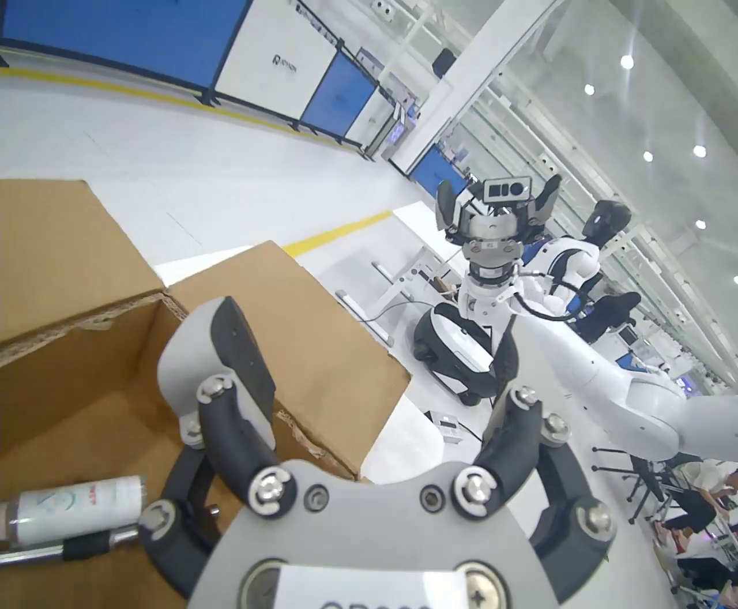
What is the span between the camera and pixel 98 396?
0.852 ft

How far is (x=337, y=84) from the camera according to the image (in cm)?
355.7

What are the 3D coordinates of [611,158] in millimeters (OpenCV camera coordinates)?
(5779, -3610, 6348)

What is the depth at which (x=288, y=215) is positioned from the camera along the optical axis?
6.994 feet

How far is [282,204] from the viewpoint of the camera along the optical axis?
2.188 meters

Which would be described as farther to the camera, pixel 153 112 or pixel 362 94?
pixel 362 94

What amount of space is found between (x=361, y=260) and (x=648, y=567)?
165.48 inches

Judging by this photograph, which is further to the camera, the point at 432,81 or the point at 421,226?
the point at 432,81

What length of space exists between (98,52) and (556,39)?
8.771 metres

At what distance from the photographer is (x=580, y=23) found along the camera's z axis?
5.410 meters

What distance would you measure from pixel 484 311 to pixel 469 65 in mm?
6997

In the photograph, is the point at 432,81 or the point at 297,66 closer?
the point at 297,66

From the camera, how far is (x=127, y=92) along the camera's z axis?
1693mm

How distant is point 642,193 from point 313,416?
366.68 inches

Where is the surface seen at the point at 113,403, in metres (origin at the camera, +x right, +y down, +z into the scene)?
(-0.274, 0.102, 0.270)

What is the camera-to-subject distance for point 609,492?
2761mm

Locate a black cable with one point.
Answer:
(555, 318)

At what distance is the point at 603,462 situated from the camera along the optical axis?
3.105 meters
